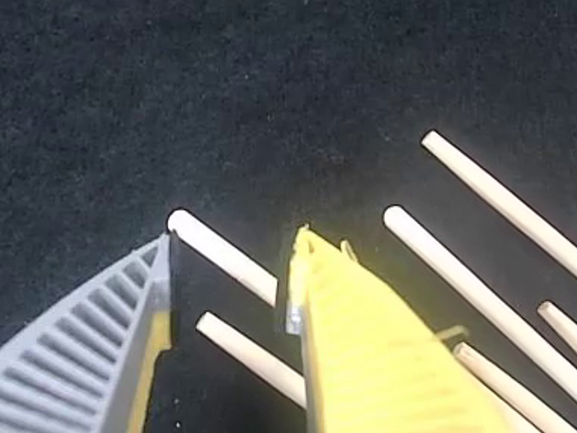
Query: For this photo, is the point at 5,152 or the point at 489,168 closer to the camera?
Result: the point at 5,152
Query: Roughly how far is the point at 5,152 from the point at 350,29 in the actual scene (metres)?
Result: 0.091m
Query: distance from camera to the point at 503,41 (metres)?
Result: 0.186m
